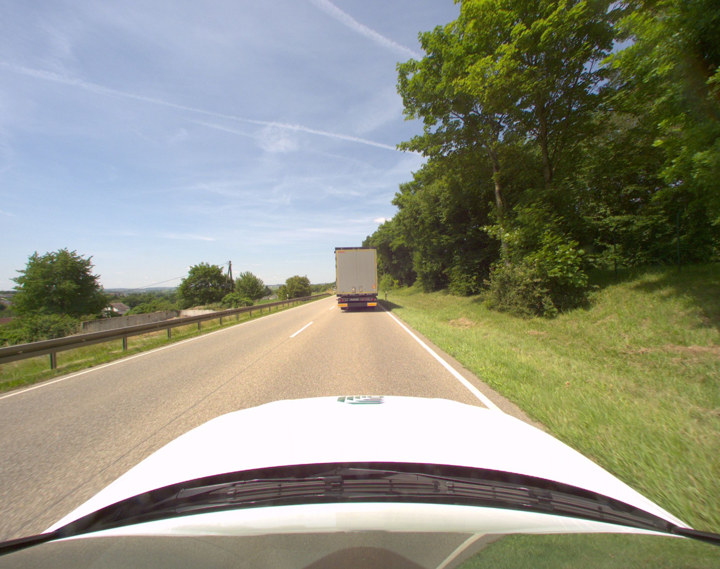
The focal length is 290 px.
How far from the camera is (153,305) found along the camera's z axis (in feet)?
142

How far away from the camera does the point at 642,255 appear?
55.5 feet

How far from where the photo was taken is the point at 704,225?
1431cm

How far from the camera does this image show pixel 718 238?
1400 cm

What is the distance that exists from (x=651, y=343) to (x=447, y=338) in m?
4.32

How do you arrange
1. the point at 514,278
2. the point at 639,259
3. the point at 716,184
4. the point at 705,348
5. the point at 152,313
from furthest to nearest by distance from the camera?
the point at 152,313 → the point at 639,259 → the point at 514,278 → the point at 716,184 → the point at 705,348

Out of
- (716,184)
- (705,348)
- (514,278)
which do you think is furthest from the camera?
(514,278)

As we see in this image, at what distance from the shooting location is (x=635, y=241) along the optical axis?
17093 millimetres

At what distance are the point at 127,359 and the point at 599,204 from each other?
86.3 feet

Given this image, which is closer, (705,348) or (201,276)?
(705,348)

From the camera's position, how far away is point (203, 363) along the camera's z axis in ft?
20.4

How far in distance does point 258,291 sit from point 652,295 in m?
60.7

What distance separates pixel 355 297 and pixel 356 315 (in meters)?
5.15

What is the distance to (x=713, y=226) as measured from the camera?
46.2 ft

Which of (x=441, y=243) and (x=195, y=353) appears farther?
(x=441, y=243)

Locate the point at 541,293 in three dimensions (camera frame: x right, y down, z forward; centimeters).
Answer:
(688, 34, 1098)

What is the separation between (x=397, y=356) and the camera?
6.38m

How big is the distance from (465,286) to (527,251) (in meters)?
9.41

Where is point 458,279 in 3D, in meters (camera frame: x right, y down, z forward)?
(8.17, -0.40, 24.06)

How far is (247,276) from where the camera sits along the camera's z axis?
6096cm

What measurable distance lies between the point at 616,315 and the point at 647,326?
4.42ft

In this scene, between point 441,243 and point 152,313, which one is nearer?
point 441,243

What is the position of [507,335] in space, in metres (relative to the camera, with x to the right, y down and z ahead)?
(4.25, 1.46, 8.37)
